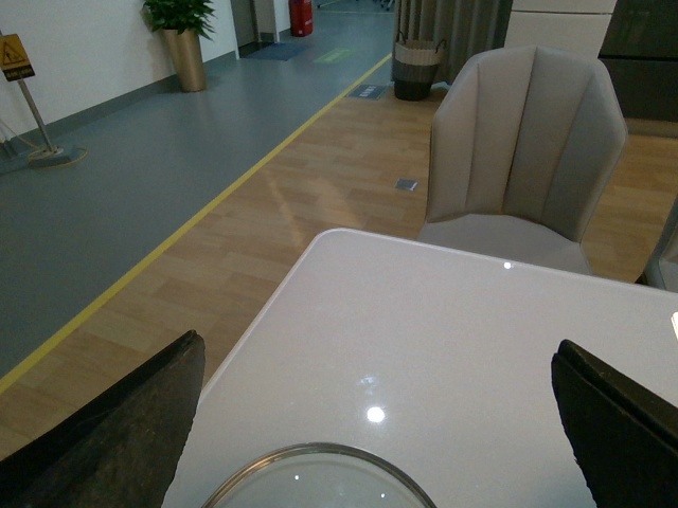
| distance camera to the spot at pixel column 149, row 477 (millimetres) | 78 |
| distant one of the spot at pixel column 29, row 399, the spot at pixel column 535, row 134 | spot at pixel column 29, row 399 |
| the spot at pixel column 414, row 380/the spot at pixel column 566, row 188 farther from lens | spot at pixel column 566, row 188 |
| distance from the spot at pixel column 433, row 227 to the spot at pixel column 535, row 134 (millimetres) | 382 |
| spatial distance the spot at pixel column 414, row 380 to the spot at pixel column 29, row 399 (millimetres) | 1460 |
